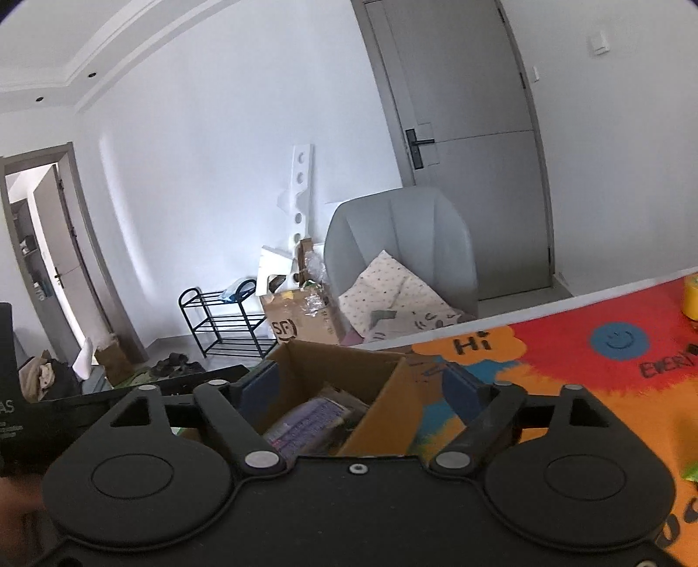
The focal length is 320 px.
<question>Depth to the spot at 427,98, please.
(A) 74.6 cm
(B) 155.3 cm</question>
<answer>(B)</answer>
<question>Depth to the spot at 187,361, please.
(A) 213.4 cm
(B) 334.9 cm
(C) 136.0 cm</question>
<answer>(A)</answer>
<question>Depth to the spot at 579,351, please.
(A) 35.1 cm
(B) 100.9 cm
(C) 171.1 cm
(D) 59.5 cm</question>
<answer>(A)</answer>
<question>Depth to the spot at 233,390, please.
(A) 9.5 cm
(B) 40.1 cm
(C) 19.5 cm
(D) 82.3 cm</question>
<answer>(A)</answer>
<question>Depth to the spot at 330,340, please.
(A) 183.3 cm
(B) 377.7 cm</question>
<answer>(A)</answer>
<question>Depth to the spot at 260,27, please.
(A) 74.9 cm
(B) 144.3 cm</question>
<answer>(B)</answer>
